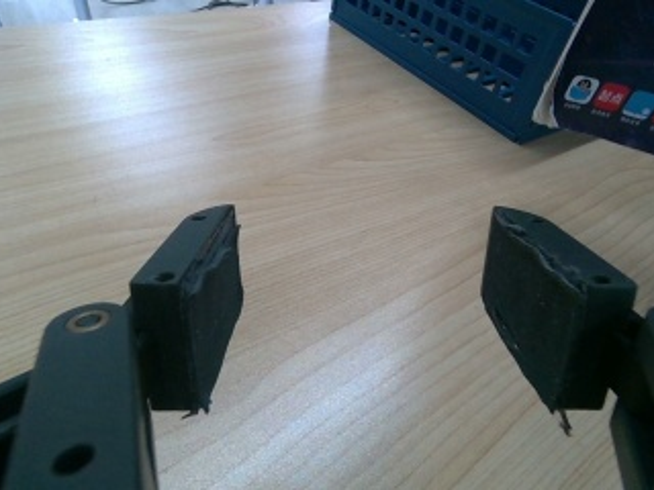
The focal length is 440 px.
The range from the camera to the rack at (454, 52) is 353 millimeters.
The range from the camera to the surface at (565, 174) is 313 millimeters.
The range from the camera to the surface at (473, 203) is 276 millimeters.
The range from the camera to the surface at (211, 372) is 87 millimeters.
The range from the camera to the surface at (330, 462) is 159 millimeters.
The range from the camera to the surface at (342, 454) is 162 millimeters.
